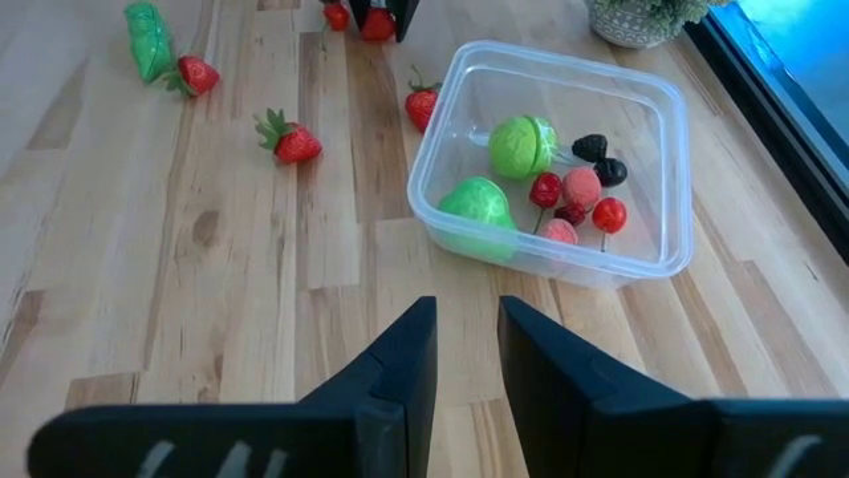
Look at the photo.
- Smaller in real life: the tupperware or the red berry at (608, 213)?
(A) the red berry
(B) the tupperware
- A
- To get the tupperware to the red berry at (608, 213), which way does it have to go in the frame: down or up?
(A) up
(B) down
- B
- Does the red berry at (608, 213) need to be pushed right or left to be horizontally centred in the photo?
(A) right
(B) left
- B
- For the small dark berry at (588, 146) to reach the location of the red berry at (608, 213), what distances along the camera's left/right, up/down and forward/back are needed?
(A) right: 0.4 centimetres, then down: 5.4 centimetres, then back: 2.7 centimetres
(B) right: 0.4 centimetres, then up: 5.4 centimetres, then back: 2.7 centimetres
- A
